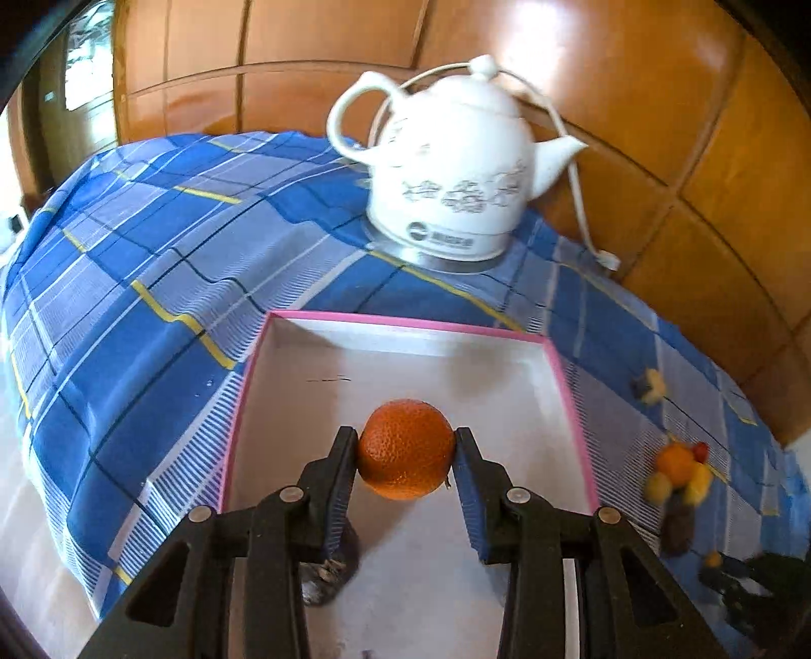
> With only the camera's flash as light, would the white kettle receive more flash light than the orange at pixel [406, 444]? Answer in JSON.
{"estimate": "no"}
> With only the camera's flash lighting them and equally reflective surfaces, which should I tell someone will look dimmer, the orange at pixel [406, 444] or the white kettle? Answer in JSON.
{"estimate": "the white kettle"}
